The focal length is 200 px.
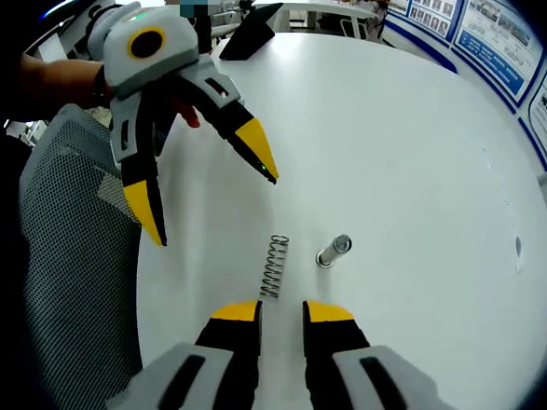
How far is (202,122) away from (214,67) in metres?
0.126

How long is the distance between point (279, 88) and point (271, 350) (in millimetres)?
330

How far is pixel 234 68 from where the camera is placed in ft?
1.036

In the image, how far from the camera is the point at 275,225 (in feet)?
0.575

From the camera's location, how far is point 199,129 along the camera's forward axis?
238 mm

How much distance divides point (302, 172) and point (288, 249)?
7.9 cm

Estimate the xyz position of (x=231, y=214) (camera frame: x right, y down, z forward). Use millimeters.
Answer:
(-39, 9, 182)

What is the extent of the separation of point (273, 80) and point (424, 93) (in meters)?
0.323

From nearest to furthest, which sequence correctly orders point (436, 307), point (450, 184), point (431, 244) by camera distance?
point (436, 307), point (431, 244), point (450, 184)

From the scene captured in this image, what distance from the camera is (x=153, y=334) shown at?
13.4cm

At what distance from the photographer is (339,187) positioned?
0.188 metres

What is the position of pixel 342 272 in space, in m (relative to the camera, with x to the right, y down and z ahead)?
(0.058, 0.058, 0.153)

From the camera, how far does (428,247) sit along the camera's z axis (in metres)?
0.154

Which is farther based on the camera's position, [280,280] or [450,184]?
[450,184]

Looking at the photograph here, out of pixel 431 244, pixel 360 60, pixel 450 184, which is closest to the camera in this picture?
pixel 431 244

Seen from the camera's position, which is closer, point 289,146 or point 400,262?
point 400,262

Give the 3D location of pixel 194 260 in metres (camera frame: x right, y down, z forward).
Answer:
(-0.073, 0.050, 0.165)

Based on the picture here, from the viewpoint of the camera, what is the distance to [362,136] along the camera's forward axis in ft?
0.713

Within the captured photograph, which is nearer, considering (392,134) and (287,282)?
(287,282)

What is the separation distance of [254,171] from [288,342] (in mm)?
164

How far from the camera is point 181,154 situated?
0.221 meters

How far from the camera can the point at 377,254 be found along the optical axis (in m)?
0.157

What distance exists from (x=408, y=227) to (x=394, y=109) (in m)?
0.201
